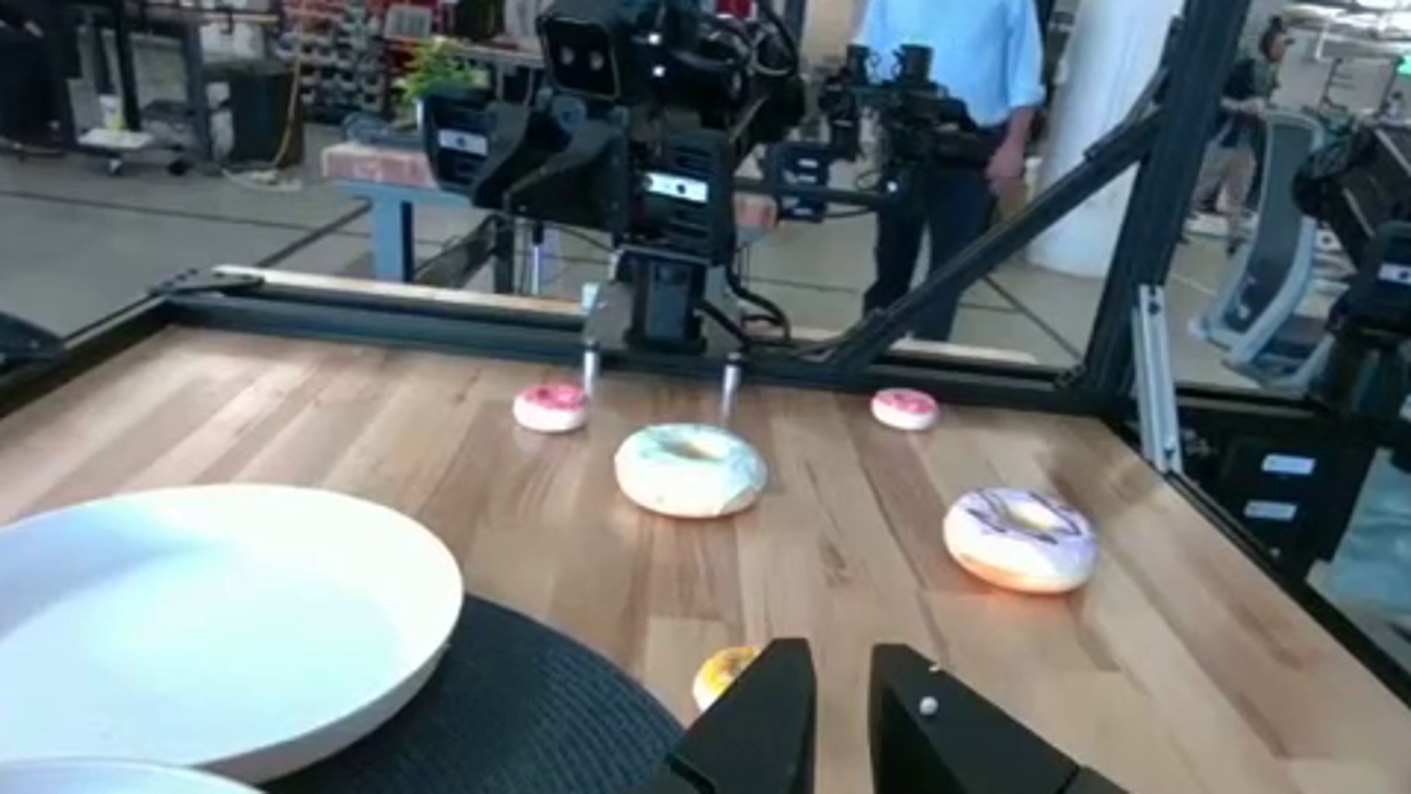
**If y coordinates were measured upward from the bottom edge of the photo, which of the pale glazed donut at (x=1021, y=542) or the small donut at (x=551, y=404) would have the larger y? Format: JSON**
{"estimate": "the small donut"}

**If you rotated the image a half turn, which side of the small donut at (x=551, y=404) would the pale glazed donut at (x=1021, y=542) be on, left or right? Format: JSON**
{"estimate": "left"}

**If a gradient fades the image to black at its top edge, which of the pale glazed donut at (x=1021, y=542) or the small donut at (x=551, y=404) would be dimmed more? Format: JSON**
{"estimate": "the small donut"}

